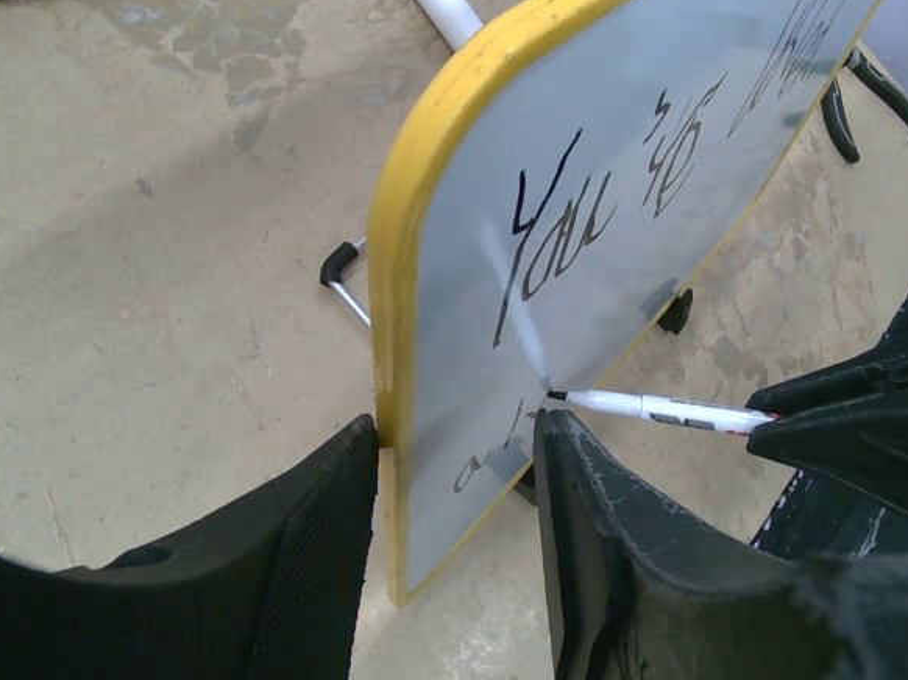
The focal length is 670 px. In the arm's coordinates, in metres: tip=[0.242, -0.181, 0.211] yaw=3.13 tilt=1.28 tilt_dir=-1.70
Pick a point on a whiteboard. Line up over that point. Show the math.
Whiteboard: at (601, 127)
Where the gripper would land: (446, 437)
Gap right in the picture: about 0.008 m
Gap up in the picture: about 0.045 m
Picture right, in the arm's axes = (cos(yaw), sin(yaw)) = (cos(3.13), sin(3.13)) = (-1.000, 0.012)
Picture up, in the arm's axes = (-sin(yaw), cos(yaw)) = (-0.012, -1.000)
Move = gap right * picture right + gap up * picture up = 0.008 * (-1.000, 0.012) + 0.045 * (-0.012, -1.000) = (-0.009, -0.045) m
New position = tip + move = (0.242, -0.181) + (-0.009, -0.045) = (0.233, -0.226) m
Length of the move = sqrt((-0.009)^2 + (-0.045)^2) = 0.046 m
Lined up to begin with (within 0.02 m)? 0.046 >= 0.02, so no
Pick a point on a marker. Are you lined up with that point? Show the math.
Marker: at (688, 414)
Where the gripper would land: (446, 437)
Gap right in the picture: about 0.109 m
Gap up in the picture: about 0.029 m
Picture right, in the arm's axes = (cos(yaw), sin(yaw)) = (cos(3.13), sin(3.13)) = (-1.000, 0.012)
Picture up, in the arm's axes = (-sin(yaw), cos(yaw)) = (-0.012, -1.000)
Move = gap right * picture right + gap up * picture up = 0.109 * (-1.000, 0.012) + 0.029 * (-0.012, -1.000) = (-0.109, -0.028) m
New position = tip + move = (0.242, -0.181) + (-0.109, -0.028) = (0.133, -0.209) m
Length of the move = sqrt((-0.109)^2 + (-0.028)^2) = 0.113 m
Lined up (within 0.02 m)? 0.113 >= 0.02, so no
